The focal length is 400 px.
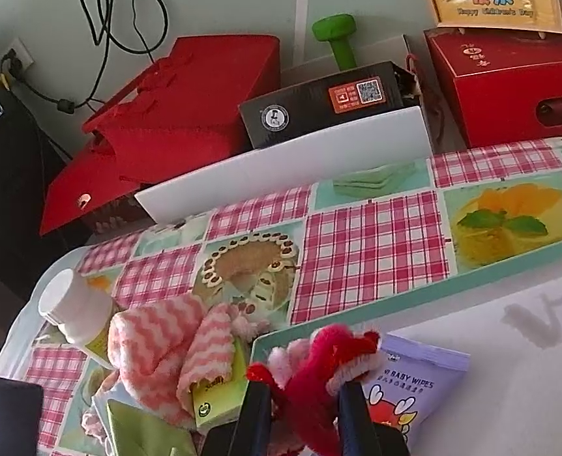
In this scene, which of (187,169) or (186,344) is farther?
(187,169)

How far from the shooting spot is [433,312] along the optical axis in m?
0.237

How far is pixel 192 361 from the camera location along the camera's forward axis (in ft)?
0.866

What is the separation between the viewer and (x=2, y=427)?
103 millimetres

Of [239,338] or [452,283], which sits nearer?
[452,283]

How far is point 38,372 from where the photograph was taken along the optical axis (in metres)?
0.401

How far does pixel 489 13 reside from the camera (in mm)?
437

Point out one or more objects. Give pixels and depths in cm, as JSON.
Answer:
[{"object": "red-pink fluffy toy", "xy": [318, 382], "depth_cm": 11.1}]

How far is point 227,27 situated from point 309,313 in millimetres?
580

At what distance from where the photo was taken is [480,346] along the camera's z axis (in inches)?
8.30

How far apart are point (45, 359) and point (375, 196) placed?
1.387ft

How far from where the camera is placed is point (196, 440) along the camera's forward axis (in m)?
0.251

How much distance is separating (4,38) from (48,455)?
92.4 centimetres

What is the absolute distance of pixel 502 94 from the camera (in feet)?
1.255

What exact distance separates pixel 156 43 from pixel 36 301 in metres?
0.516

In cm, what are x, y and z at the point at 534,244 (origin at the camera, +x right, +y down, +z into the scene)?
(18.2, 0.6, 24.7)

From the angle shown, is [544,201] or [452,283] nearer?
[452,283]

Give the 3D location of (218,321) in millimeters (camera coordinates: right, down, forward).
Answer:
(-47, 69, 291)
